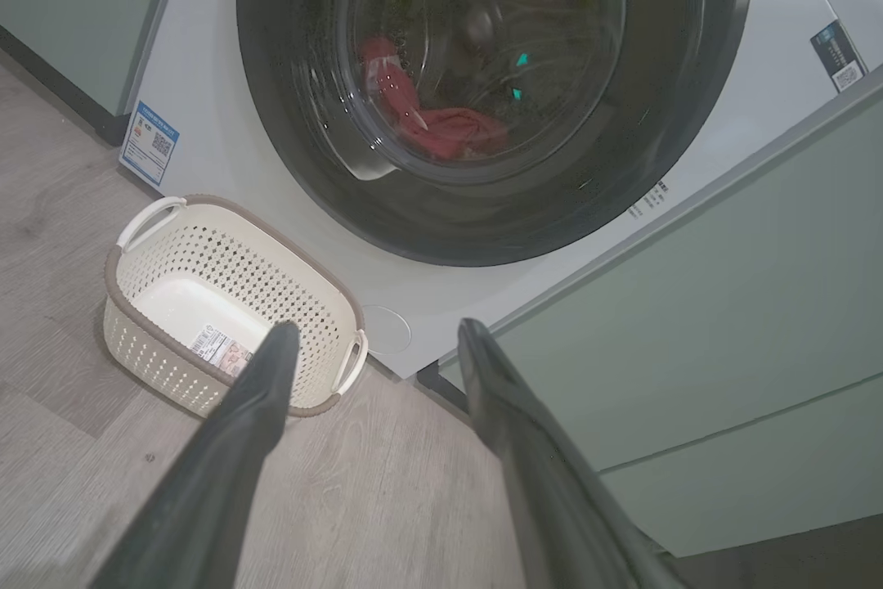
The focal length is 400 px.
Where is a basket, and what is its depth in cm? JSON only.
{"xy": [211, 279], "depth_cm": 64.1}
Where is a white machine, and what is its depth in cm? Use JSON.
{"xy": [217, 140], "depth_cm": 57.1}
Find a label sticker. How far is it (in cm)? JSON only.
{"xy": [152, 136], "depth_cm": 59.6}
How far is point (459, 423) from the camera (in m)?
0.892
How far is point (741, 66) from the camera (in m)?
0.383
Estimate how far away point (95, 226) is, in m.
0.591
